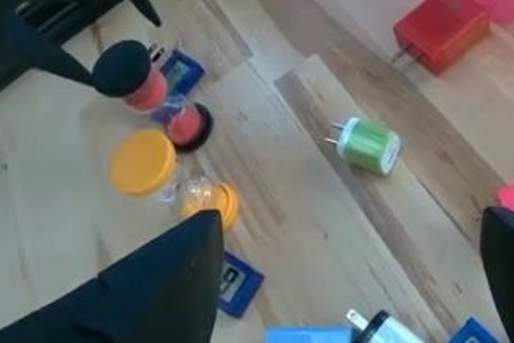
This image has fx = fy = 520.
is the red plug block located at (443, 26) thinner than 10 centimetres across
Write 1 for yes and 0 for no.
1
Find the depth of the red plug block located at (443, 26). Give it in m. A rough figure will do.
Roughly 0.38 metres.
